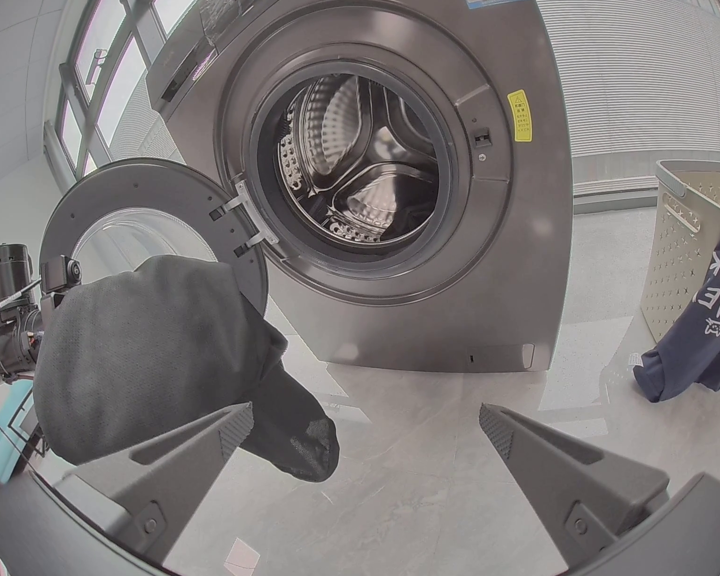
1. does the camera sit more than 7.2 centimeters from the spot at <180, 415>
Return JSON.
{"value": true}
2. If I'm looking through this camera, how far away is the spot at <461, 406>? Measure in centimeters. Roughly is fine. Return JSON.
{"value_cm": 46}
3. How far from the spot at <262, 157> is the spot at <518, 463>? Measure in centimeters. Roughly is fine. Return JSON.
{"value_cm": 45}
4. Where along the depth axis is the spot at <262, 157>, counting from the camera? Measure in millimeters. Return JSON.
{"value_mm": 353}
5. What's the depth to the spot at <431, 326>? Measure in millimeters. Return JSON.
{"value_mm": 444}
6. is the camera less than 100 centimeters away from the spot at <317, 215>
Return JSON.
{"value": true}
